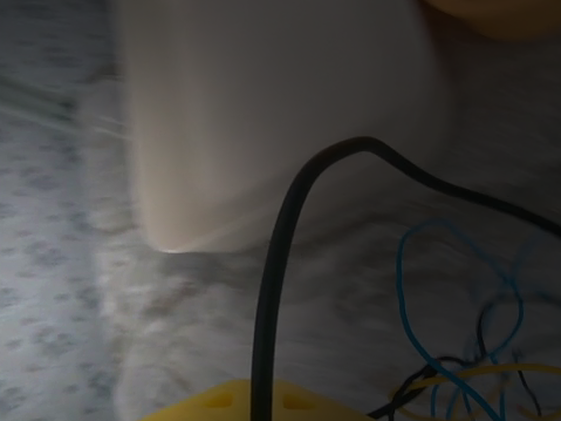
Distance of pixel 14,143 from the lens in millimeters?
619
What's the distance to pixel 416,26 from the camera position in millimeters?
259
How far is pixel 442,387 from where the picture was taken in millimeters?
293
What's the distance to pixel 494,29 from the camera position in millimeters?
278
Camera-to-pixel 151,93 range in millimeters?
446
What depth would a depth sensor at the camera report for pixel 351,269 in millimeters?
345
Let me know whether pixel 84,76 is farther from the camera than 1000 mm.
no
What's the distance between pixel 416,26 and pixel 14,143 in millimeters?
571
